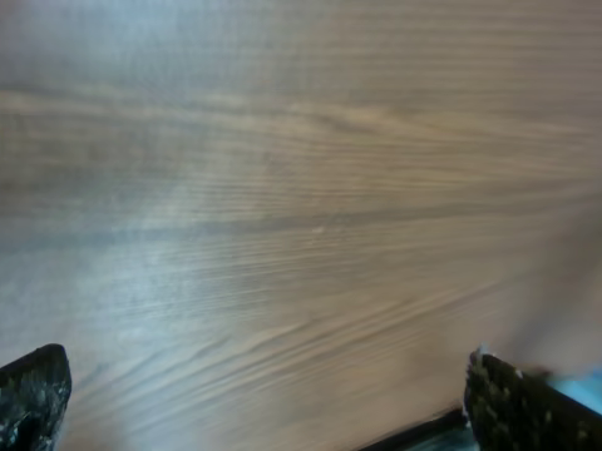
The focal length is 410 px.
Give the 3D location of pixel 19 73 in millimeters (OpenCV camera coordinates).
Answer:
(-116, -63, 159)

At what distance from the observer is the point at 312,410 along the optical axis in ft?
1.235

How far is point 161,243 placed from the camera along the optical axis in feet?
0.737

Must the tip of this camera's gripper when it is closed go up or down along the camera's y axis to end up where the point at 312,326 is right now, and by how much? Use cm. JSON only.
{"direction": "down", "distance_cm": 4.6}

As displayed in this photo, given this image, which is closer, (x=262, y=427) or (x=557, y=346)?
(x=262, y=427)

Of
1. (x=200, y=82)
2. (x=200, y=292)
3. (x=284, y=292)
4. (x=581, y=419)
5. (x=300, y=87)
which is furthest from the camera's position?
(x=284, y=292)

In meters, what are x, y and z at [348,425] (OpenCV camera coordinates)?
(0.048, 0.206, 0.422)

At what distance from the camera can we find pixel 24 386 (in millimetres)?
74

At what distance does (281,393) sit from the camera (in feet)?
1.124

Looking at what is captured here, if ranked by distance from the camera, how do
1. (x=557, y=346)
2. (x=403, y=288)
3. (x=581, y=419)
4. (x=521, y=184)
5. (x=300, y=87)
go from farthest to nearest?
(x=557, y=346) > (x=521, y=184) > (x=403, y=288) > (x=300, y=87) > (x=581, y=419)

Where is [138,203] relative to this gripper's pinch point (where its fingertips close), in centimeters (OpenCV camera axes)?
(-7.8, -4.5, 11.3)

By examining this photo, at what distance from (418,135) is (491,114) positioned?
7.5 centimetres

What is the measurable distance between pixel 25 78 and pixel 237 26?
9.7 centimetres

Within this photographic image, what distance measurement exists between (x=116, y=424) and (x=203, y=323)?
91 millimetres

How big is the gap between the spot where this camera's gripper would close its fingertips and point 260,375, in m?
0.239

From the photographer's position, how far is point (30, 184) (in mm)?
178

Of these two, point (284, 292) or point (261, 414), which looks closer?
point (284, 292)

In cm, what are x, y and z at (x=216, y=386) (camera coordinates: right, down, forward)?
(-6.3, 12.0, 29.8)

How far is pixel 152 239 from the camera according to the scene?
0.221 meters

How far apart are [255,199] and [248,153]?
30 millimetres

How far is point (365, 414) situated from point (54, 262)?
35.0 cm

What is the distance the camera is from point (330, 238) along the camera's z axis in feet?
0.958

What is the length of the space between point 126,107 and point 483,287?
1.282 ft

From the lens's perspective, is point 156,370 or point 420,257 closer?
point 156,370

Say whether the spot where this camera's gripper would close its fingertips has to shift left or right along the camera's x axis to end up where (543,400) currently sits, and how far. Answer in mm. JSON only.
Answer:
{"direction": "right", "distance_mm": 50}

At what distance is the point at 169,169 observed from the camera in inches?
8.24

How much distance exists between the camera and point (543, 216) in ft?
1.432
